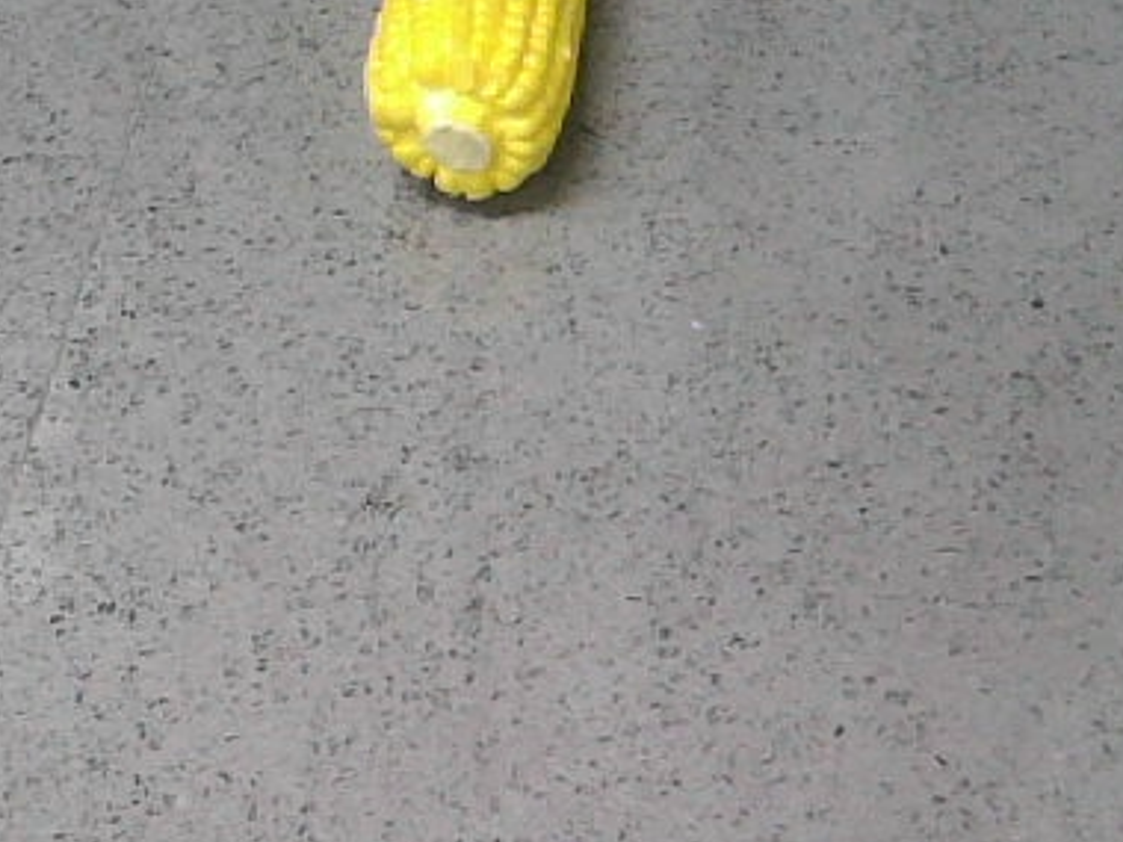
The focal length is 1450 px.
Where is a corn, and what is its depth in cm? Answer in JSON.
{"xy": [471, 75], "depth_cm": 34.9}
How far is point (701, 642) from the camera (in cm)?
31.0
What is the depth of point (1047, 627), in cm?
30.9
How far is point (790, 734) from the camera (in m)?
0.298
